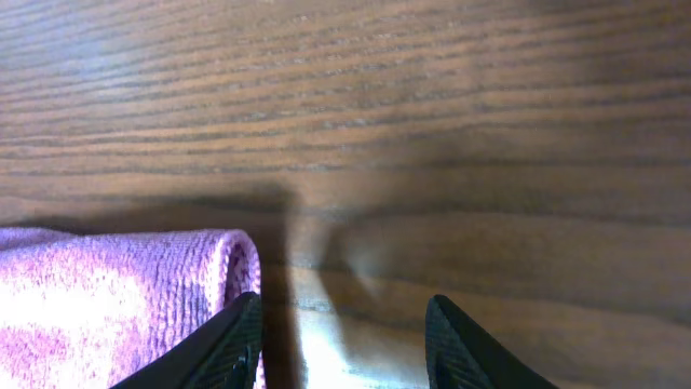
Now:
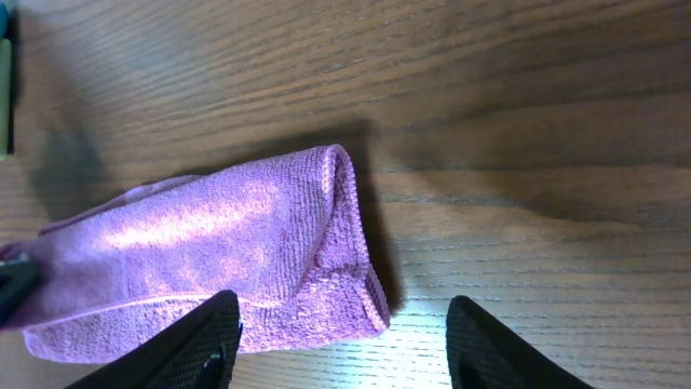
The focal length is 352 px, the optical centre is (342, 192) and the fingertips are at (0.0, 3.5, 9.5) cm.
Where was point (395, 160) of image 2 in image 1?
[317, 253]
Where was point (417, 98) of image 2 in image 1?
[355, 176]
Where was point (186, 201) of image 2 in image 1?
[7, 279]
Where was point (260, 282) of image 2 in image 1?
out of view
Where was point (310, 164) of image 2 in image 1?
[190, 261]
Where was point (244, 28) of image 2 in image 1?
[149, 45]
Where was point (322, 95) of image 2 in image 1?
[236, 150]
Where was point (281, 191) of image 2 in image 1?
[142, 295]
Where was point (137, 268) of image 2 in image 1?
out of view
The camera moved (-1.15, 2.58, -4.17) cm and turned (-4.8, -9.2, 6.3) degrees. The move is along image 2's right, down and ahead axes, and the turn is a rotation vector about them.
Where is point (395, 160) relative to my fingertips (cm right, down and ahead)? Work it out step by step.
Match in image 1: (317, 253)
Lens distortion: small
Without the rotation = (317, 253) rotated by (4.8, 9.2, -6.3) degrees = (379, 222)
Parallax in y = 222 - 160 = 62 px
Pixels from centre = 222 - 192 = 30 px
Depth = (focal length × move down - pixels from centre × move ahead) / parallax = (352 × 2.58 - 30 × (-4.17)) / 62 = (908.16 - (-125.1)) / 62 = 1033.26 / 62 = 16.7 cm
Right of the camera = (x - centre x) × depth / focal length = (395 - 342) × 16.7 / 352 = 2.5 cm
Down from the camera = (y - centre y) × depth / focal length = (160 - 192) × 16.7 / 352 = -1.5 cm
From the fingertips = (right, down, depth) - fingertips = (2.5, -1.5, 16.7) - (0.0, 3.5, 9.5) = (2.5, -5.0, 7.2) cm
Is that point where the fingertips would close? no
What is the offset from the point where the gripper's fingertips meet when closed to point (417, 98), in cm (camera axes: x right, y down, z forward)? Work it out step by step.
Match in image 1: (355, 176)
Lens distortion: small
Without the rotation = (355, 176) rotated by (4.8, 9.2, -6.3) degrees = (409, 141)
Parallax in y = 141 - 98 = 43 px
Pixels from centre = 141 - 192 = -51 px
Depth = (focal length × move down - pixels from centre × move ahead) / parallax = (352 × 2.58 - (-51) × (-4.17)) / 43 = (908.16 - 212.67) / 43 = 695.49 / 43 = 16.2 cm
Right of the camera = (x - centre x) × depth / focal length = (417 - 342) × 16.2 / 352 = 3.5 cm
Down from the camera = (y - centre y) × depth / focal length = (98 - 192) × 16.2 / 352 = -4.3 cm
From the fingertips = (right, down, depth) - fingertips = (3.5, -4.3, 16.2) - (0.0, 3.5, 9.5) = (3.5, -7.8, 6.7) cm
Is that point where the fingertips would close? no
